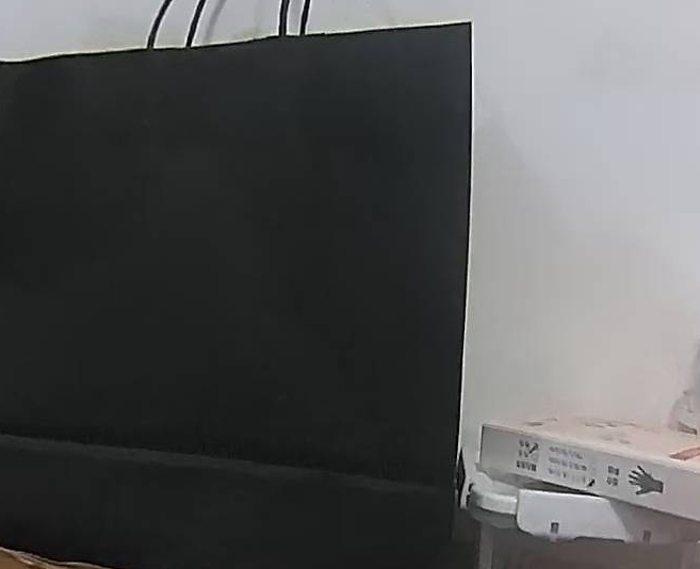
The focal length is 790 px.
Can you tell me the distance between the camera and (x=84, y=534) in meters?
0.352

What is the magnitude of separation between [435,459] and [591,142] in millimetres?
219

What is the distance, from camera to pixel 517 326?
1.450 ft

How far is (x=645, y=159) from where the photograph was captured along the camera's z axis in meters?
0.433

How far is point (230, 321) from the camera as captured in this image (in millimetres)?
349

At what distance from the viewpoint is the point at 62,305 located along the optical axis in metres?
0.364

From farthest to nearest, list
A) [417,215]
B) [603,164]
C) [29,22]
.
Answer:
[29,22] > [603,164] > [417,215]

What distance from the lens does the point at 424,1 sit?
453 mm

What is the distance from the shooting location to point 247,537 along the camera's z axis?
33.9 centimetres

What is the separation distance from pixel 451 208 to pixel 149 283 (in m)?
0.141

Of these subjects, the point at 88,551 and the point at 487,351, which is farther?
the point at 487,351

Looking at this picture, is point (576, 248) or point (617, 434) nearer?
point (617, 434)

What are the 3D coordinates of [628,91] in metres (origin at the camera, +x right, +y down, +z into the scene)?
(0.162, -0.118, 0.435)

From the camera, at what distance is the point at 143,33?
1.563ft

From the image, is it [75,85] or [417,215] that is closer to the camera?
[417,215]

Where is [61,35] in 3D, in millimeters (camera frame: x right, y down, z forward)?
(-182, -172, 485)

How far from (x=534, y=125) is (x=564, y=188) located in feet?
0.129

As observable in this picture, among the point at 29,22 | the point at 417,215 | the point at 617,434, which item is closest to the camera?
the point at 417,215

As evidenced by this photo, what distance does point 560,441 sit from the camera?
0.339 meters

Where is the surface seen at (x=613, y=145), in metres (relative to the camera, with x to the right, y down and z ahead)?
(0.151, -0.084, 0.436)

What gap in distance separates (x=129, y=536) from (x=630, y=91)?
14.41 inches

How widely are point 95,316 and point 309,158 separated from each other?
0.125m

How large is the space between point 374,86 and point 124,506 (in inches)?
8.78
